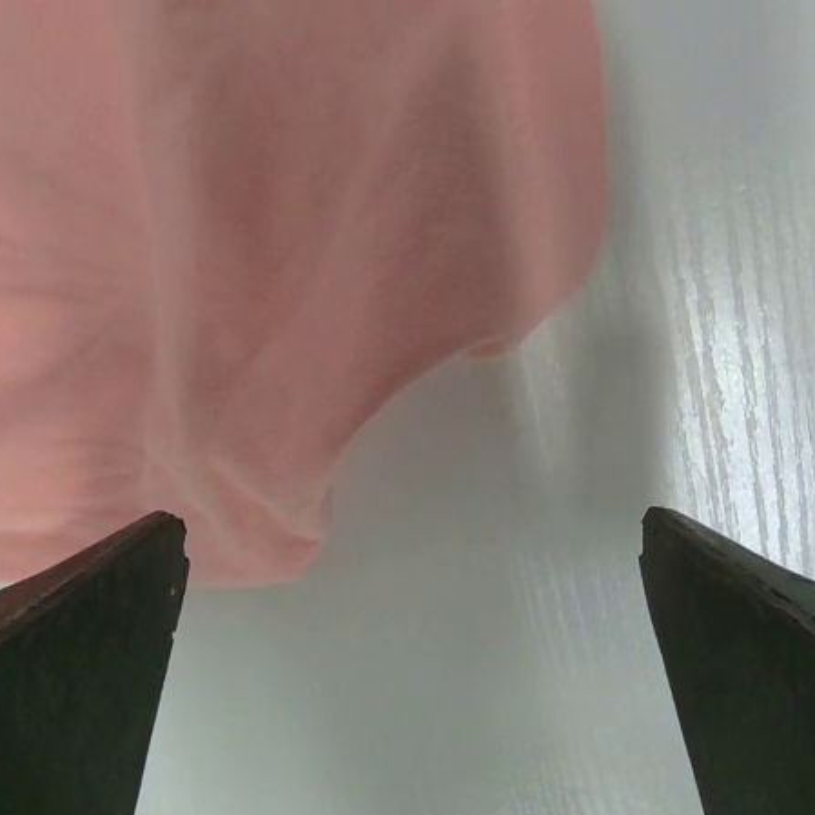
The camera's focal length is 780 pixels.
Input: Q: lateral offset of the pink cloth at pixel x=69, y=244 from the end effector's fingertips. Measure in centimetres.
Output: 9 centimetres left
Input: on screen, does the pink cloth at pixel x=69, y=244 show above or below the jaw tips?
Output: above
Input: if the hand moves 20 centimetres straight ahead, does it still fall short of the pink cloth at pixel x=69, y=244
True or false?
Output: false
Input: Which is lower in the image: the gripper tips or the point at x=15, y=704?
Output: the point at x=15, y=704
